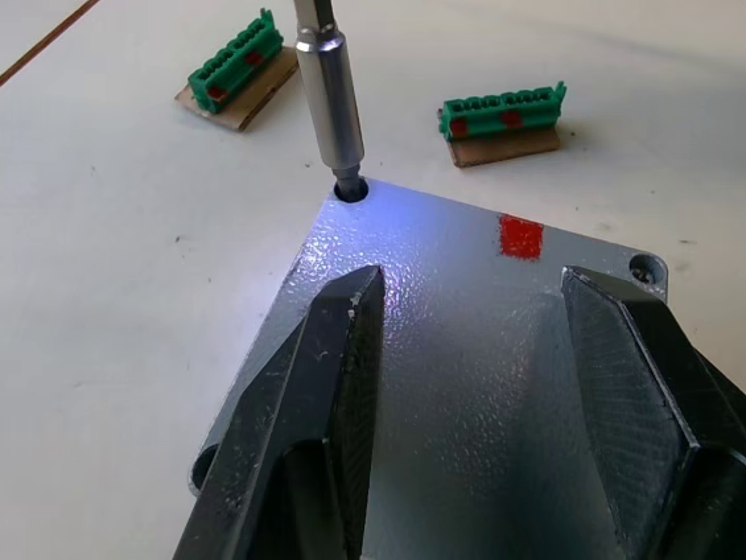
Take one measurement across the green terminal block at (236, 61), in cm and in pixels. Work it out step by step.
Real size ≈ 1.4 cm
Opposite edges: (224, 47), (250, 77)
Size in the image = √((250 − 224)² + (77 − 47)²) = 40 px
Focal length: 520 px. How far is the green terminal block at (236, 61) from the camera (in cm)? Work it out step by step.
Depth = focal length × real size ÷ size in the image = 520 × 1.4 ÷ 40 = 18.2 cm
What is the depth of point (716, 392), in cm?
6.2
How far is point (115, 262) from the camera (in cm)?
16.3
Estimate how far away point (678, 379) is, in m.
0.064
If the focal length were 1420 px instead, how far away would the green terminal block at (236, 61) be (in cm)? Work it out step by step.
Depth = focal length × real size ÷ size in the image = 1420 × 1.4 ÷ 40 = 49.7 cm
